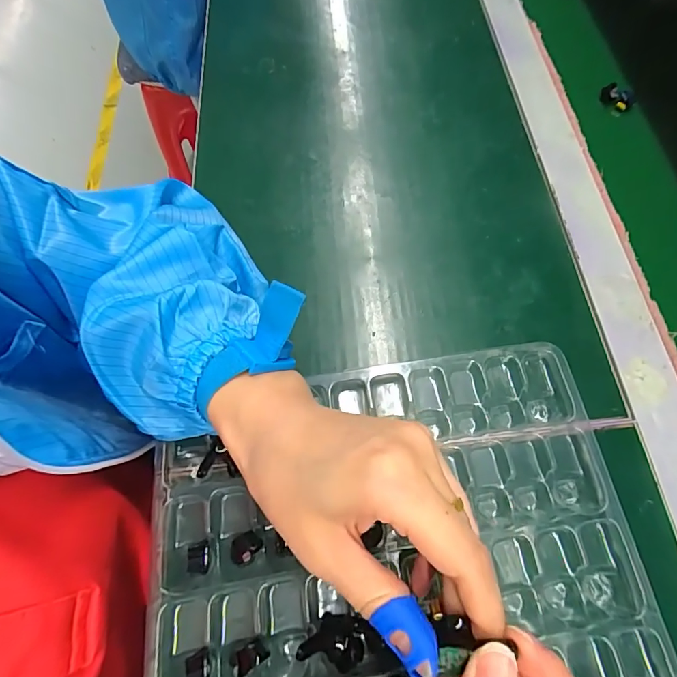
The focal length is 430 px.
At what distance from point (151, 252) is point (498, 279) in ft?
0.778

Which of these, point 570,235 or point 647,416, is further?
point 570,235

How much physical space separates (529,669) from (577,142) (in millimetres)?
384

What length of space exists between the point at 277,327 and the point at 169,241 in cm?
8.6

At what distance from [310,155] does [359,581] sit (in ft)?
1.040

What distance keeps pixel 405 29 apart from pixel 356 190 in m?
0.216

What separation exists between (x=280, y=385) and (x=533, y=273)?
21.4 cm

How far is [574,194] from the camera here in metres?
0.335

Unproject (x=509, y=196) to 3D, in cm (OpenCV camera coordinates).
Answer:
(14.5, -12.0, 34.2)

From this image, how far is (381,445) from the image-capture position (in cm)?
16.5

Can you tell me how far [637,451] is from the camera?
268 millimetres

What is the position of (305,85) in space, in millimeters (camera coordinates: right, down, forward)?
(-31, -239, 386)

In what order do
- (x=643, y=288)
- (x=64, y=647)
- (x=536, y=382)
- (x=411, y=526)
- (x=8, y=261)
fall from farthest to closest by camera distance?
(x=643, y=288)
(x=536, y=382)
(x=8, y=261)
(x=64, y=647)
(x=411, y=526)

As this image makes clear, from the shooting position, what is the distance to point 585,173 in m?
0.345

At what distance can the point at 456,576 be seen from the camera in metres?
0.153

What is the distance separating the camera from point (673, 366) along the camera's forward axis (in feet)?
0.931

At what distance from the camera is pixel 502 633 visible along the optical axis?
150 millimetres

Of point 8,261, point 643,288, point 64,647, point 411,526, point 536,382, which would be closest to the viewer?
point 411,526

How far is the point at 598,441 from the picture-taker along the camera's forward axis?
0.891 ft

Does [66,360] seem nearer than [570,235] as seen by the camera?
Yes

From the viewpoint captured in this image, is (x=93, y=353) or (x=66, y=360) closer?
(x=93, y=353)

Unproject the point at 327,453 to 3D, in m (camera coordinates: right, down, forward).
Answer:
(-0.004, 0.044, 0.171)

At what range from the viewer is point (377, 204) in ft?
1.126
